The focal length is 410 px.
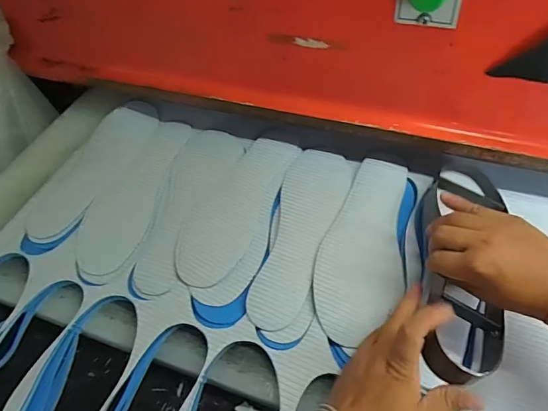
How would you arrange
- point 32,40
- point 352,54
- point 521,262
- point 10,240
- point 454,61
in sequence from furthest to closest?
1. point 32,40
2. point 10,240
3. point 352,54
4. point 454,61
5. point 521,262

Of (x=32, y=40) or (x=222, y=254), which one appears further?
(x=32, y=40)

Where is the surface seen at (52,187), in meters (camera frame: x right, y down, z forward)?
(-0.307, -0.024, 0.589)

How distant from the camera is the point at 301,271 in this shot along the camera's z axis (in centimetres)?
47.4

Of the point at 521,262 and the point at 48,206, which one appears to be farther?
the point at 48,206

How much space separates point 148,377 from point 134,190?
0.244m

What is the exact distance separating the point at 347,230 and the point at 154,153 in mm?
297

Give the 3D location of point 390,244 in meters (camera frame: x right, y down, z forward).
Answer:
(0.140, 0.047, 0.487)

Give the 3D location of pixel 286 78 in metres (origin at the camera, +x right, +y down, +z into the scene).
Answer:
(0.017, -0.163, 0.529)

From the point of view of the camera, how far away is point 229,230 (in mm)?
523

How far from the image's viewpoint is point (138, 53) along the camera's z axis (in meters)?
0.589

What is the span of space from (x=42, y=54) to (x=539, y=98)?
71.1cm

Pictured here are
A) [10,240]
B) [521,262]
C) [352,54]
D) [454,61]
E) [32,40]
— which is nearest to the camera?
[521,262]

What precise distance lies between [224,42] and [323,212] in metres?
0.250

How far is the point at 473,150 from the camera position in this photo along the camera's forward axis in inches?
18.80

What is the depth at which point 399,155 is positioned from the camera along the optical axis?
53.2 centimetres

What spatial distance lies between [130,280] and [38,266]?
0.128 metres

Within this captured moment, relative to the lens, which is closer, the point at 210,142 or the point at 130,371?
the point at 130,371

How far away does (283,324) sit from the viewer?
17.60 inches

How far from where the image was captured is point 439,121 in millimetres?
475

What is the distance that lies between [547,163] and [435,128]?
0.421 ft

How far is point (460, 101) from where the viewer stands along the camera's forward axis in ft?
1.480

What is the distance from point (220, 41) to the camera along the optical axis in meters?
0.530
